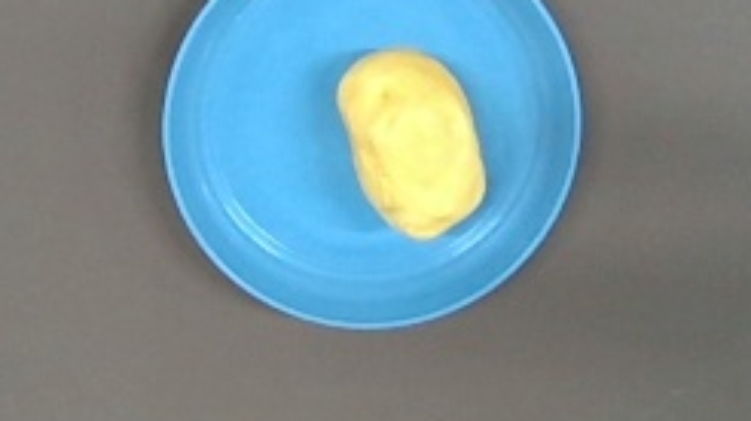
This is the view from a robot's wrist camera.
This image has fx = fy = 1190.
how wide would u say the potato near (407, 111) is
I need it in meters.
Approximately 0.06 meters
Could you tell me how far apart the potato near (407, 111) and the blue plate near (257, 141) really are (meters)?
Approximately 0.08 meters
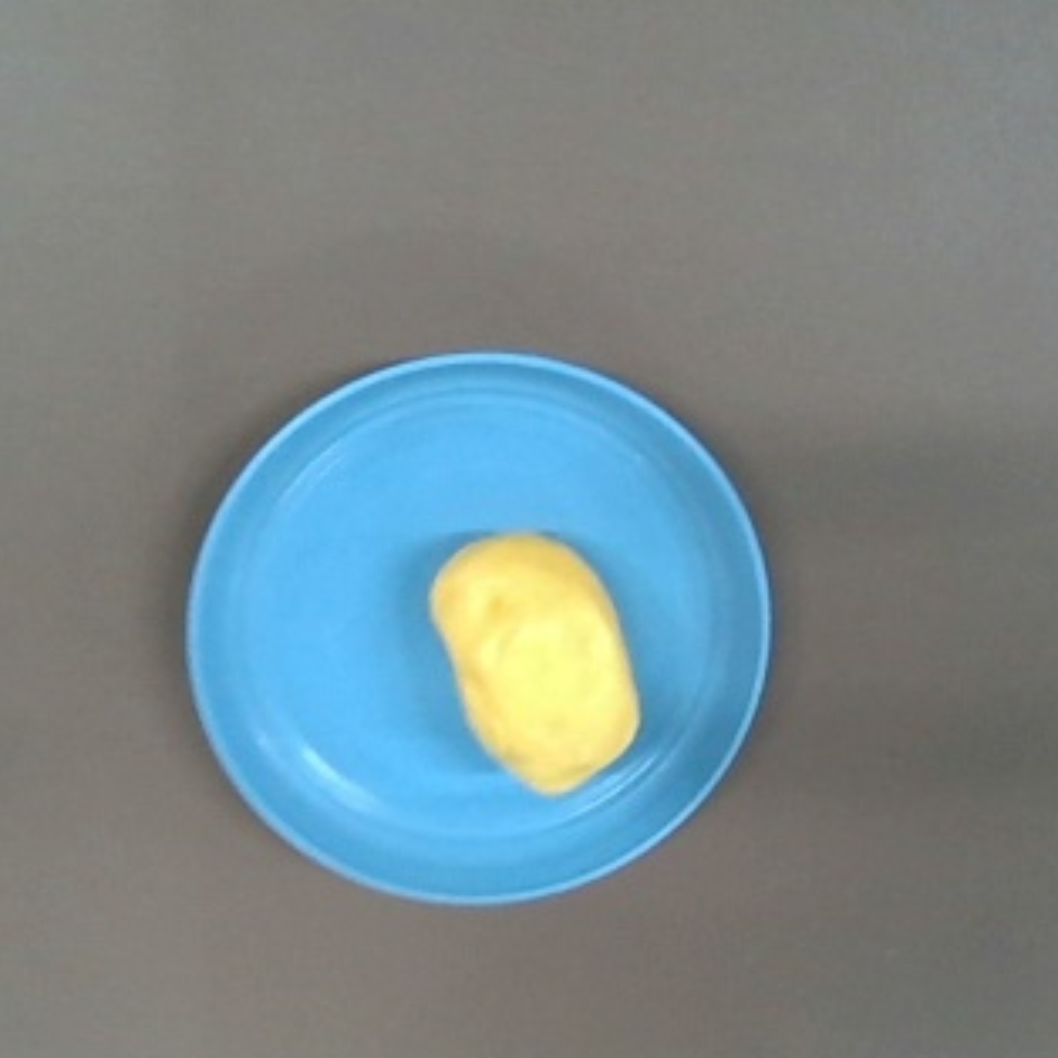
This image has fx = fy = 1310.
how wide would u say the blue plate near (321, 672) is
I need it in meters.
Approximately 0.20 meters
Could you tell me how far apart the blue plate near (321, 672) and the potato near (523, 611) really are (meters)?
Approximately 0.08 meters
